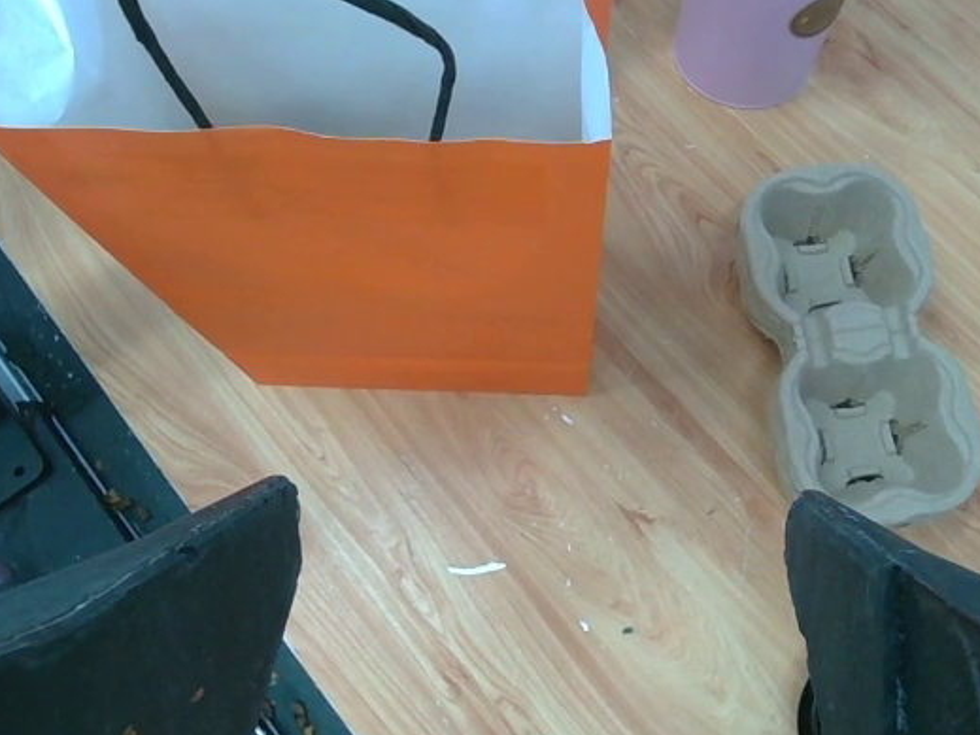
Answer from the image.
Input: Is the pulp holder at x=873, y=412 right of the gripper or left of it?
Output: Right
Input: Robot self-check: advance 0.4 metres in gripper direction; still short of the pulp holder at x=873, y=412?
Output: No
